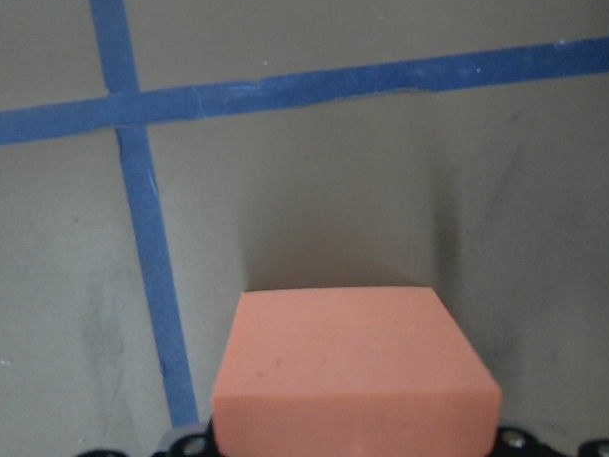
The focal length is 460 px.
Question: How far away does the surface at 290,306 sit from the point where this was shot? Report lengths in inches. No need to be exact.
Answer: Somewhere near 6 inches.

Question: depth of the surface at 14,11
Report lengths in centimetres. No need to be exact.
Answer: The camera is 14 centimetres from the surface at 14,11.

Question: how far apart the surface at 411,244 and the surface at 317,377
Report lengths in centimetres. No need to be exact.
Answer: Around 6 centimetres, point to point.

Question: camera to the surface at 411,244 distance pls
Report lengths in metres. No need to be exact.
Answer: Close to 0.15 metres.

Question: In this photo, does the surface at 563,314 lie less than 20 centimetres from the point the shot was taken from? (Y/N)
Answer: Y.

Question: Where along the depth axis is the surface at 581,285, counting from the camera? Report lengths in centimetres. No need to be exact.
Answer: It's about 15 centimetres away.

